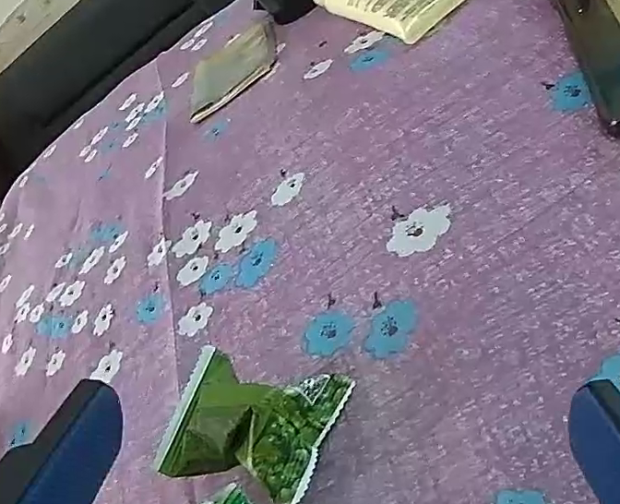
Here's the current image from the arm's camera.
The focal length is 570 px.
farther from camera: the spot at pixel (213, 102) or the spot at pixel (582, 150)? the spot at pixel (213, 102)
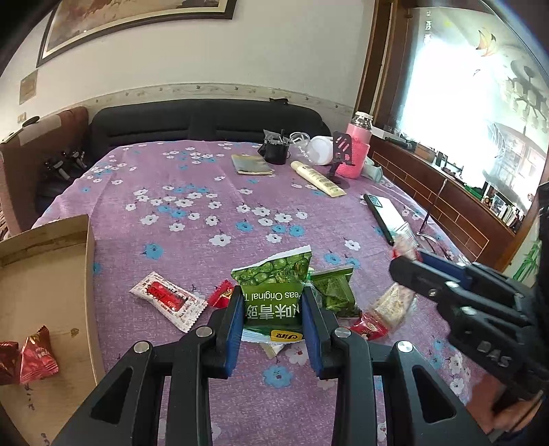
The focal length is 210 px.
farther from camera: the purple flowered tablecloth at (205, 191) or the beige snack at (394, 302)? the purple flowered tablecloth
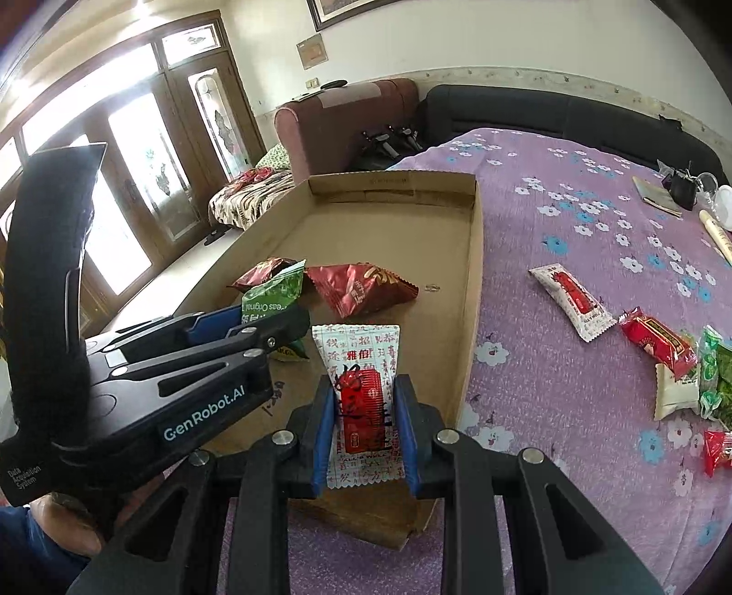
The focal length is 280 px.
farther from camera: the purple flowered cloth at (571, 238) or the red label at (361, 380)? the purple flowered cloth
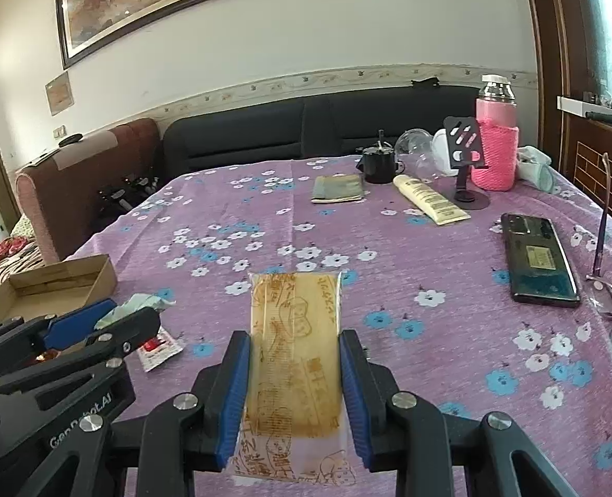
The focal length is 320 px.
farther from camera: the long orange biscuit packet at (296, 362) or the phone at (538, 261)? the phone
